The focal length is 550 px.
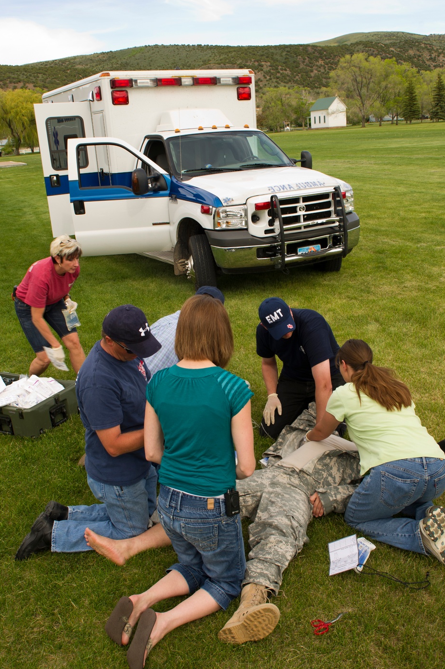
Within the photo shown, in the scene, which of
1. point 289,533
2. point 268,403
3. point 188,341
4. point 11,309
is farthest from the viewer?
point 11,309

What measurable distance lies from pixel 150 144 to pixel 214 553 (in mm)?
7229

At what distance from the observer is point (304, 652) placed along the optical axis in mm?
2503

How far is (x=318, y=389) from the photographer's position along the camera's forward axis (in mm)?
3735

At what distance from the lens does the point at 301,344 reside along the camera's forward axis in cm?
387

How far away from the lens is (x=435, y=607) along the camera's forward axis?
2663 mm

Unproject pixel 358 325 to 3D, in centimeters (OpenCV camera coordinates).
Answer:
(154, -10, 626)

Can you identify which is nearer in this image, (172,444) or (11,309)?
(172,444)

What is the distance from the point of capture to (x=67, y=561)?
3.15m

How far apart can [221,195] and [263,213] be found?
22.5 inches

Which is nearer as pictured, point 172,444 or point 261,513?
point 172,444

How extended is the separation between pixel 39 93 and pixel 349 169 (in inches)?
2417

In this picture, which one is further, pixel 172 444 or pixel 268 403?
pixel 268 403

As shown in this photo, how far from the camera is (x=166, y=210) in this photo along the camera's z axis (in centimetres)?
783

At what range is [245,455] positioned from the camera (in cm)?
243

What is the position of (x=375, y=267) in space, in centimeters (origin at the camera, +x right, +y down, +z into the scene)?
(236, -103, 849)

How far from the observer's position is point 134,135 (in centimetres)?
874

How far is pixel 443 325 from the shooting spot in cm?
603

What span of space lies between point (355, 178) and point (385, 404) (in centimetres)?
1685

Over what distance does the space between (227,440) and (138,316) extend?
78 cm

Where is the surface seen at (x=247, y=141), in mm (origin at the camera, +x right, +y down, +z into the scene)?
(382, -2961, 8445)

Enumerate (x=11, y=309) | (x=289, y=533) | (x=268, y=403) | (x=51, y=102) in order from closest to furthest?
(x=289, y=533) < (x=268, y=403) < (x=11, y=309) < (x=51, y=102)

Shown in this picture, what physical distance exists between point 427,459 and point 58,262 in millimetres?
3091
